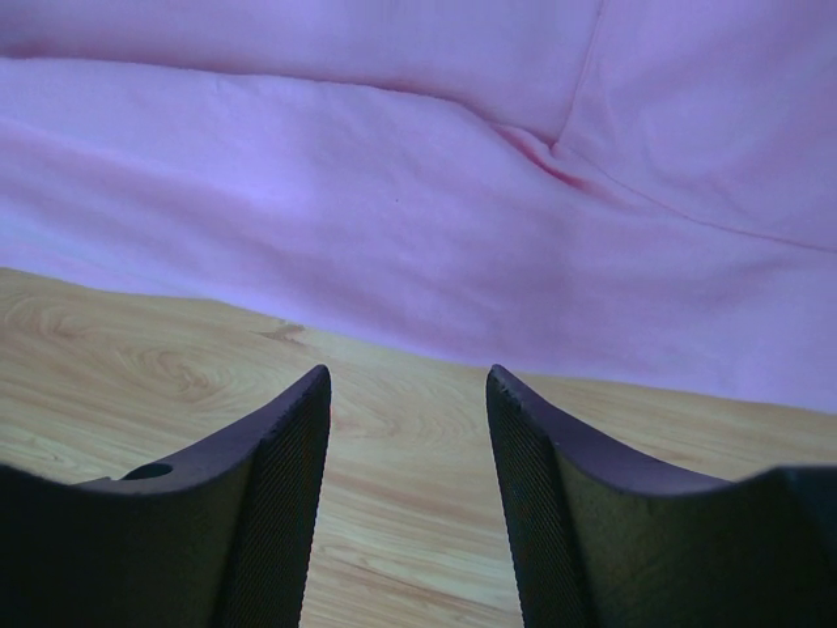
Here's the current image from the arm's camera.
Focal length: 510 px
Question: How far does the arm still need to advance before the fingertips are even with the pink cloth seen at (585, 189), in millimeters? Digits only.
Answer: 76

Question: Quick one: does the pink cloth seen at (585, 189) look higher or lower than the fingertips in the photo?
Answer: higher

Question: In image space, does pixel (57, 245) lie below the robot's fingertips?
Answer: no

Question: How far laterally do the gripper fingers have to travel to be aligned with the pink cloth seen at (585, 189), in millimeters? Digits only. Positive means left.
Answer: -65

